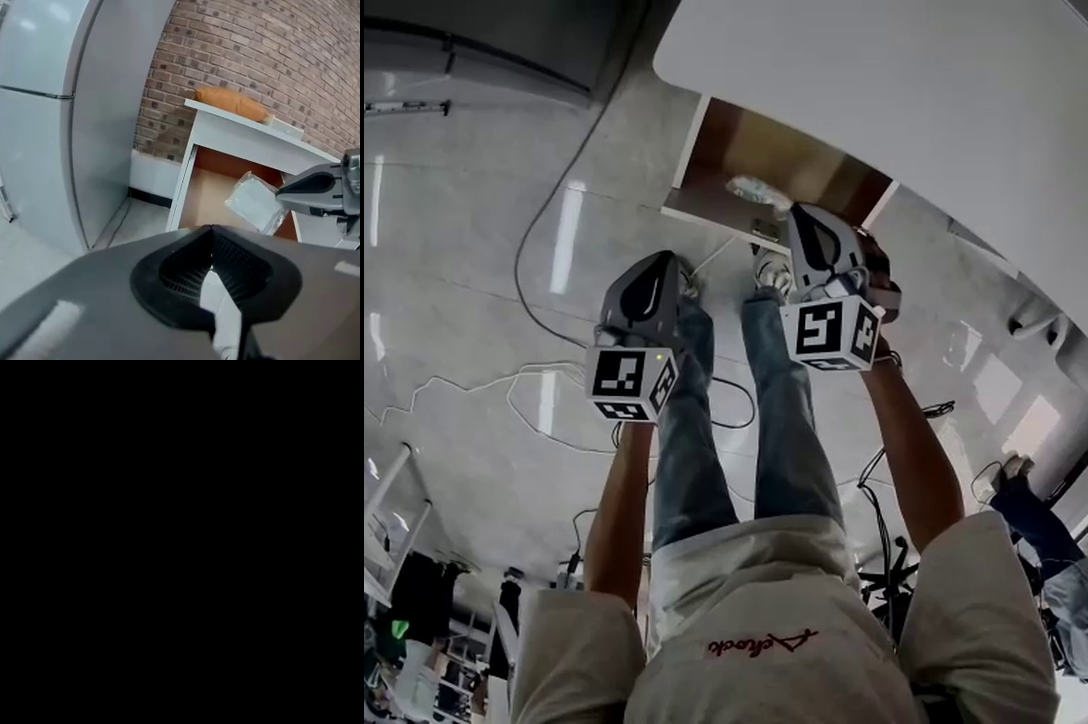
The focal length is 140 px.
depth of the open drawer at x=207, y=186:
43.4 cm
point x=187, y=92 distance from viewpoint:
72.5 cm
farther of point x=103, y=90 and point x=322, y=88:
Point x=322, y=88
est. distance the open drawer at x=207, y=186 to point x=187, y=92:
60.7 cm
depth to point x=242, y=47:
53.2 cm
point x=103, y=90 / point x=292, y=199 distance:
58.7 cm
point x=188, y=58 camera depth:
62.5 cm
